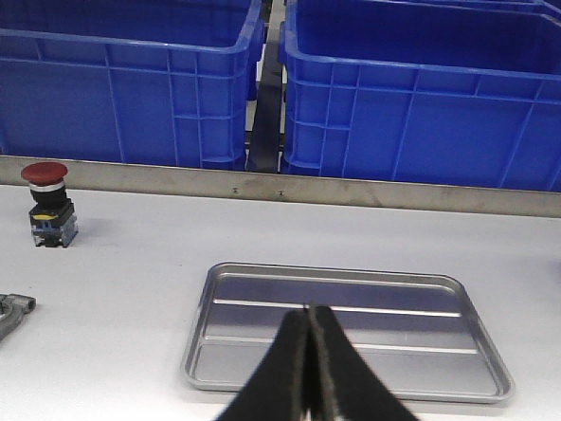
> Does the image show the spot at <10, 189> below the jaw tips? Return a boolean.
false
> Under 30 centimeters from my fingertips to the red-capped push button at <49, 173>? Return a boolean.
false
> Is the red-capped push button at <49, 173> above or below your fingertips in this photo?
above
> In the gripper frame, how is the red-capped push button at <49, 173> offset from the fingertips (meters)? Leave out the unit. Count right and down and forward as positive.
-0.235, 0.043, 0.318
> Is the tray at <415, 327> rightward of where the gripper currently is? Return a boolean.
true
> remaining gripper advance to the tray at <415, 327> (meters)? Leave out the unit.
0.238
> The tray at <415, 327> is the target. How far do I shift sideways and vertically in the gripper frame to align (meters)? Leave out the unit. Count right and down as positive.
0.092, 0.154
